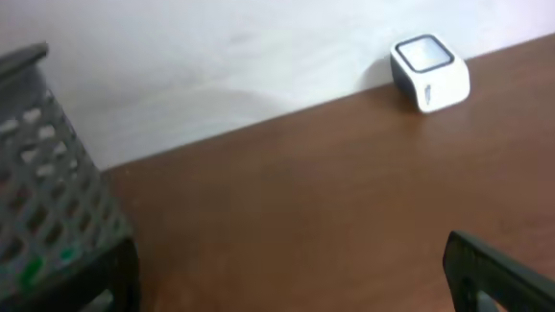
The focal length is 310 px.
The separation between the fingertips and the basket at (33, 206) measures 0.29 metres.
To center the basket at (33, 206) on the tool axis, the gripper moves 0.23 metres left and 0.10 metres down.
